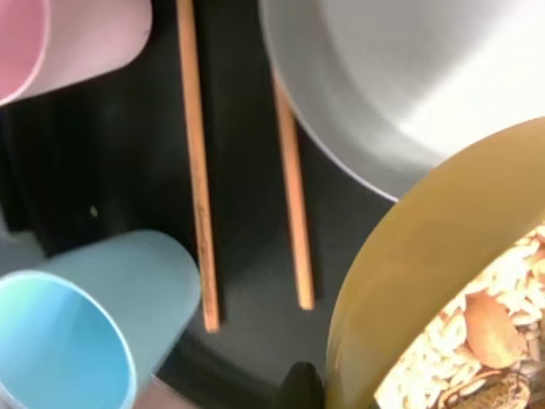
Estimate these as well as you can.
Prompt: Camera-to-pixel (79, 152) range? Tell me briefly.
Response: Pixel (79, 152) lies at roughly 29.3 cm from the camera.

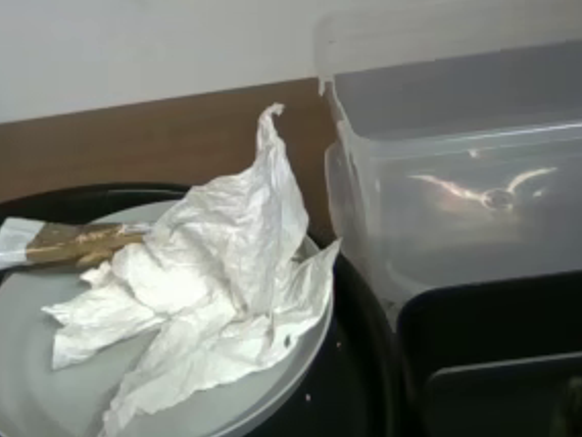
Prompt: Camera-to-pixel (525, 278) range? Tell me briefly.
Response: Pixel (525, 278) lies at roughly 30.6 cm from the camera.

